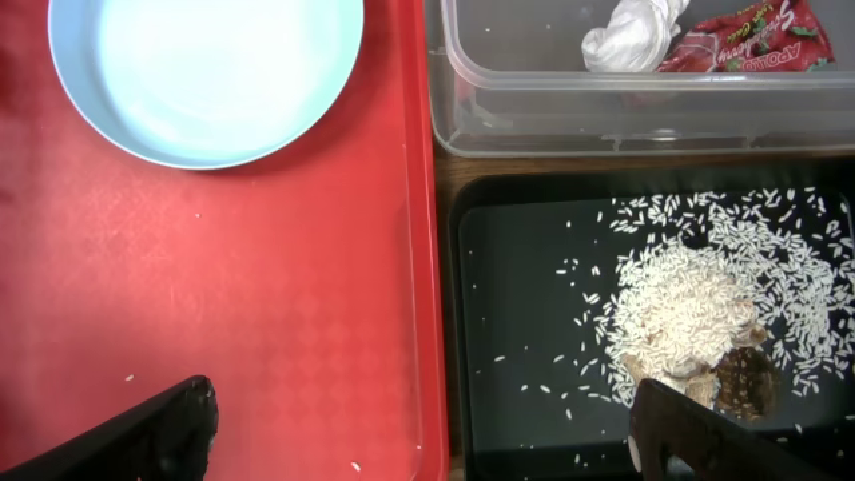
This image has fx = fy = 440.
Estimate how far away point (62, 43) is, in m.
0.256
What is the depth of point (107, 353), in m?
0.253
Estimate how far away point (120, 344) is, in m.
0.254
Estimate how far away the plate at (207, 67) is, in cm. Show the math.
Actual span ≈ 16.7 cm
Edge pixels: (62, 84), (344, 84)
Span in the image = 344 − 62 = 282 px
Depth = focal length × actual span ÷ span in the image = 440 × 16.7 ÷ 282 = 26.1 cm
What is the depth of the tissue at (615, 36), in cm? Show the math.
Actual span ≈ 5.0 cm
Edge pixels: (584, 36), (672, 36)
Span in the image = 672 − 584 = 88 px
Depth = focal length × actual span ÷ span in the image = 440 × 5.0 ÷ 88 = 25.0 cm
